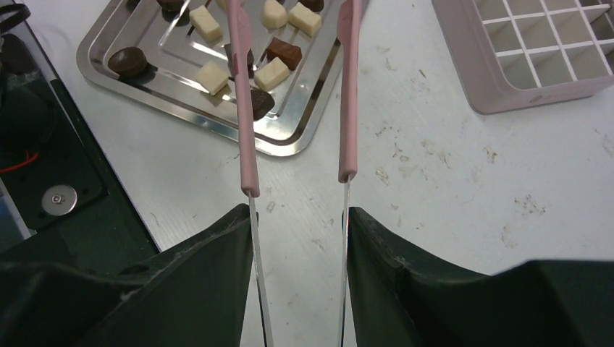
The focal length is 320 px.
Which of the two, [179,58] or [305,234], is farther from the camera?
[179,58]

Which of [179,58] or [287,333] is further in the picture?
[179,58]

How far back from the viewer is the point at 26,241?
278 mm

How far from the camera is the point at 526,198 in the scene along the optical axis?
349 mm

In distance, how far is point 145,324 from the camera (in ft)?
0.17

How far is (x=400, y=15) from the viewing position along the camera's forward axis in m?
0.39

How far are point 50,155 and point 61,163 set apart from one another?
0.54 inches

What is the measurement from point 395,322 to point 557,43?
0.42 metres

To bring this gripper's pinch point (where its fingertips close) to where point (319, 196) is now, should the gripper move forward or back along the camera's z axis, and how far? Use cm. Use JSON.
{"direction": "forward", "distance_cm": 17.3}

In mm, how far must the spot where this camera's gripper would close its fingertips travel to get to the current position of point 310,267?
171

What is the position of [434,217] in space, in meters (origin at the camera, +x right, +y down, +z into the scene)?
(0.137, 0.047, 0.331)

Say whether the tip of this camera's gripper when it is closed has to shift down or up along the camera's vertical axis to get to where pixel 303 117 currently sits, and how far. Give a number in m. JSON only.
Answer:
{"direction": "up", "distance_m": 0.078}

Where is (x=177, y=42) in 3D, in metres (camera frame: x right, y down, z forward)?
(-0.141, -0.145, 0.345)

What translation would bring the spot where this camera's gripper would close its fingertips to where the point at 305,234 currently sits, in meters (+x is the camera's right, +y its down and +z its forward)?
(0.003, 0.043, 0.162)

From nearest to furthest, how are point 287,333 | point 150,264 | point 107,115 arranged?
point 150,264 → point 287,333 → point 107,115

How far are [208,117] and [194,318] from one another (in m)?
0.28

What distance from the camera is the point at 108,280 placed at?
42 mm

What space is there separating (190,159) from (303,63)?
0.17 m

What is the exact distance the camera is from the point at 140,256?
0.29m

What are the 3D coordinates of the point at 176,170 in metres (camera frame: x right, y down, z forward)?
(-0.128, -0.003, 0.312)

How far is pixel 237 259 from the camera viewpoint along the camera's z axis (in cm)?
11.1

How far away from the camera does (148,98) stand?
31.8cm

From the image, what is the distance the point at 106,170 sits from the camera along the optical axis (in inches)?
11.88

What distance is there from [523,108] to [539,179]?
0.286ft

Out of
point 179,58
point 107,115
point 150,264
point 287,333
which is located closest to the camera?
point 150,264

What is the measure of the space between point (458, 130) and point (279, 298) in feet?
0.88

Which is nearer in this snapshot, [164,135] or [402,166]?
[164,135]
